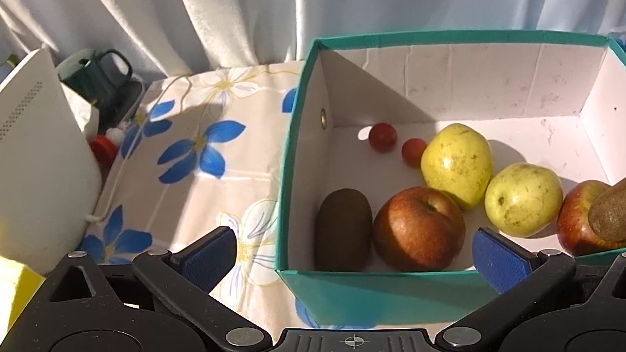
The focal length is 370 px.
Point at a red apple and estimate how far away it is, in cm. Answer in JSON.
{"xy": [417, 229], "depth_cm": 23.3}
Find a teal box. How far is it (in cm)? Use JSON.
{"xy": [382, 290], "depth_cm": 17.8}
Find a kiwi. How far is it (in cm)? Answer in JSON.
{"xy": [341, 229], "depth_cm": 25.7}
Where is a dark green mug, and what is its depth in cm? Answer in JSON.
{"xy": [99, 70], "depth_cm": 41.3}
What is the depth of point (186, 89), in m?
0.452
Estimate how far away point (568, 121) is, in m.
0.351
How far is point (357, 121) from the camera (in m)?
0.369
